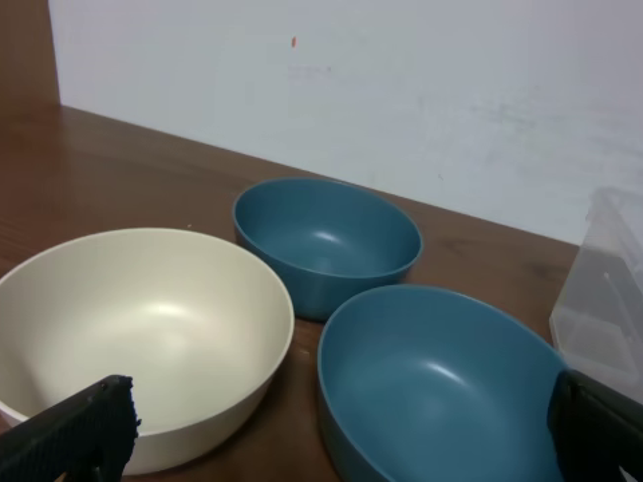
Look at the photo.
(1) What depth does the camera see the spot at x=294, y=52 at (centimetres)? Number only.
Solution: 54
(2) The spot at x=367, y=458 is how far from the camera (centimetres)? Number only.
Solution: 19
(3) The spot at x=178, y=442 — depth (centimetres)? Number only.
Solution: 20
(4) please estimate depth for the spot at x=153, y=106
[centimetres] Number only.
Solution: 63
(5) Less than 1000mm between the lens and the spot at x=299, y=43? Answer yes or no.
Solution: Yes.
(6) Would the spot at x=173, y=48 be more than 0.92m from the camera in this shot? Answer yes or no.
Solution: No.
